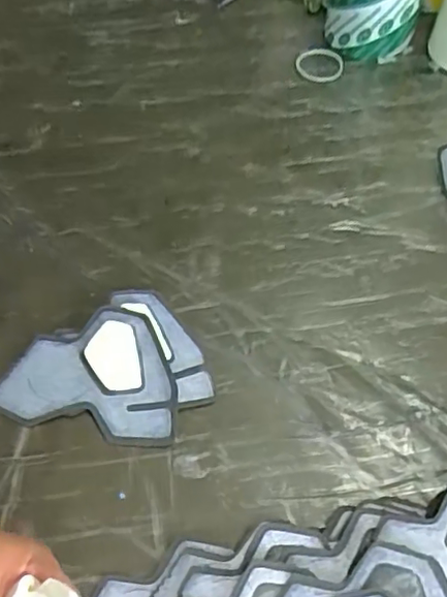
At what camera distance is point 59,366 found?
1.377 feet

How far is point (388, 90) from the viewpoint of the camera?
0.636 meters

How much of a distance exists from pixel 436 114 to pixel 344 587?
0.439m

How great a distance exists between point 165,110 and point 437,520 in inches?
16.33

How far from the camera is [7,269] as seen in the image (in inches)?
18.69

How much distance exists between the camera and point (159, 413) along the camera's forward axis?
15.95 inches

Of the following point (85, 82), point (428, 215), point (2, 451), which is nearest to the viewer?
point (2, 451)

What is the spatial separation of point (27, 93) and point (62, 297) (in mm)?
215

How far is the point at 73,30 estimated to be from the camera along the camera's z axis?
64.2 cm

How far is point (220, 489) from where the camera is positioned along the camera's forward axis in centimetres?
37.8

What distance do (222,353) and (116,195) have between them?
0.170 m

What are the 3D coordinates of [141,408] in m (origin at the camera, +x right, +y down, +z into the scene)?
(-0.055, 0.075, 0.406)

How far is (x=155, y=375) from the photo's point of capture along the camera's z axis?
1.384 ft

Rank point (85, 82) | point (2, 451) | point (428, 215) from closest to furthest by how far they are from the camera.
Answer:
point (2, 451) → point (428, 215) → point (85, 82)

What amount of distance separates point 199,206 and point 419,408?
238mm

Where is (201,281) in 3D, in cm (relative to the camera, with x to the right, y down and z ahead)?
(-1.8, -0.9, 48.1)

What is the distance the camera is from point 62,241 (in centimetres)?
49.2

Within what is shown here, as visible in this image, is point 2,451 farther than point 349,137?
No

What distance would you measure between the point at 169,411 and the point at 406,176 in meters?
0.293

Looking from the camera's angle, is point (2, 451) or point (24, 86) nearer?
point (2, 451)

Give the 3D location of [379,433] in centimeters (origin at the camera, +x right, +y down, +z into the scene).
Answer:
(10.3, 9.1, 40.8)

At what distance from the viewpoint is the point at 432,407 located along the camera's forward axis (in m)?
0.424
